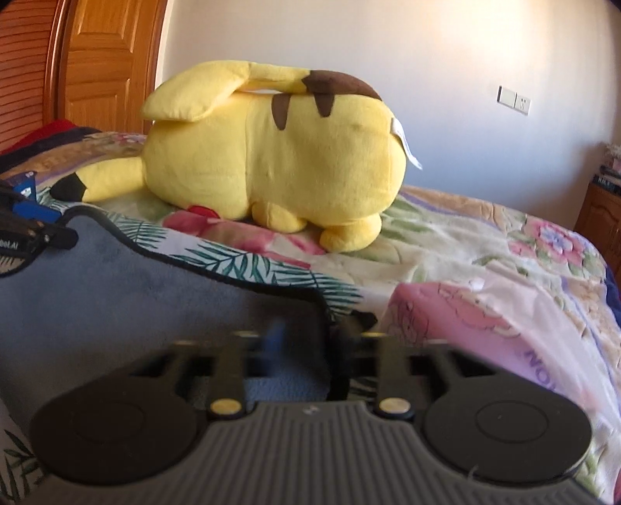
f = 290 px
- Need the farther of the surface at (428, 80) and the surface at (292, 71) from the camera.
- the surface at (428, 80)
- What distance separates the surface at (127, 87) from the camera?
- approximately 112.8 centimeters
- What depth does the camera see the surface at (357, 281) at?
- approximately 28.7 centimeters
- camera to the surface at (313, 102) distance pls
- approximately 31.7 centimeters
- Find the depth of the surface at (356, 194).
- approximately 31.5 centimeters
